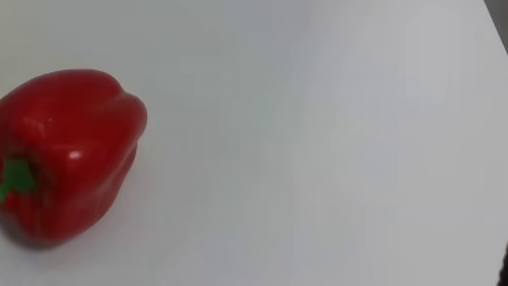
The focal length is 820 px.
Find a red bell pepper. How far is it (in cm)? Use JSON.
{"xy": [56, 150], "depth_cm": 37.3}
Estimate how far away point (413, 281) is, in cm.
40.9
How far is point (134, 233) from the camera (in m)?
0.426
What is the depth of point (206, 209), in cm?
43.6
